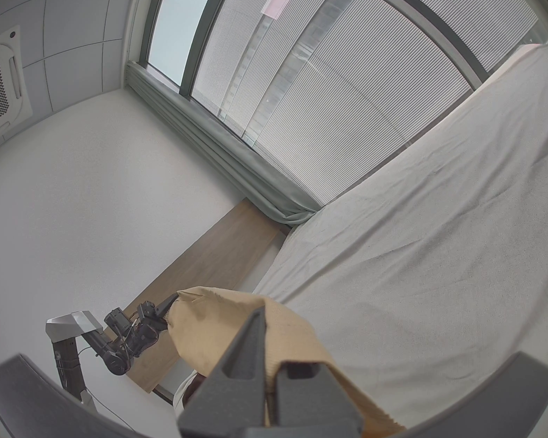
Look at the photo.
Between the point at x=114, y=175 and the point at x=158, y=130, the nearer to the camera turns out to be the point at x=114, y=175.
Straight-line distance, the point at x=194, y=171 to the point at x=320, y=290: 4 ft.
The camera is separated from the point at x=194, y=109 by 4 ft.
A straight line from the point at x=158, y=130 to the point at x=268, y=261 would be 5 ft long.
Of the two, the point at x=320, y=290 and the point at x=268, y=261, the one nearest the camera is the point at x=320, y=290.
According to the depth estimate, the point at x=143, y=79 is 4 ft from the camera.
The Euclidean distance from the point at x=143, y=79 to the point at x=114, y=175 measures 4 ft.
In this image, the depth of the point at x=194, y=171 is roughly 5 ft.
